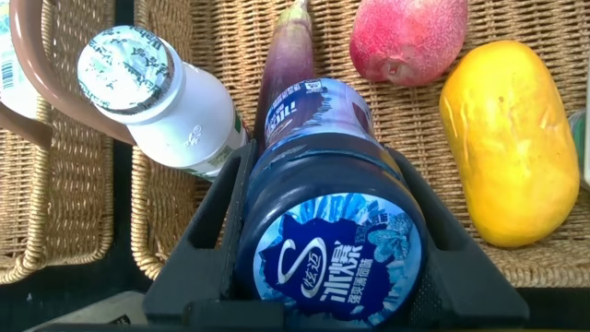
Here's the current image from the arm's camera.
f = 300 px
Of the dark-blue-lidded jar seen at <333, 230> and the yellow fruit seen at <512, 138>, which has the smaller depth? The dark-blue-lidded jar.
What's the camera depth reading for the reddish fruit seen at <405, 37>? About 6.5 inches.
